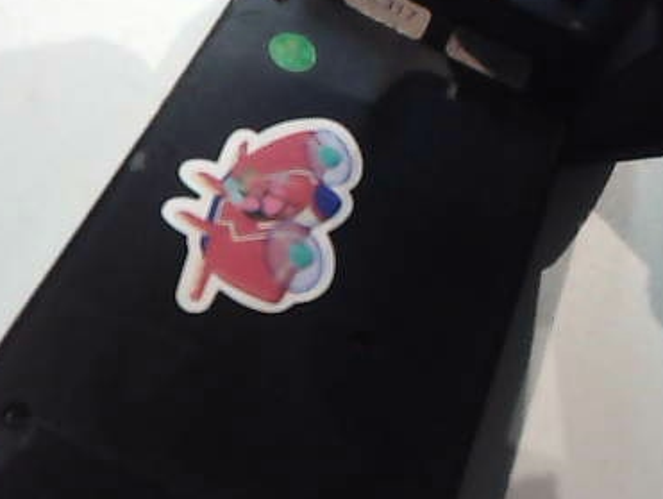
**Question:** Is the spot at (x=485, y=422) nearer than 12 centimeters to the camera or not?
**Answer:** No

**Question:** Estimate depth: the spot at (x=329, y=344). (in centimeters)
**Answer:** About 13.9 centimeters from the camera.

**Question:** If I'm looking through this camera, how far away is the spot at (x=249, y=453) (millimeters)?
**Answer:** Somewhere near 125 millimeters.

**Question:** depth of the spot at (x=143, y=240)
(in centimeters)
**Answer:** The spot at (x=143, y=240) sits about 13.8 centimeters away.

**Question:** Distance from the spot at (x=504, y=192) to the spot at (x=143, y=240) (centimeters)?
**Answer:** Estimated: 7.4 centimeters.

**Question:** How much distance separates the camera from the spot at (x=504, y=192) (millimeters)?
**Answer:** It's about 167 millimeters away.

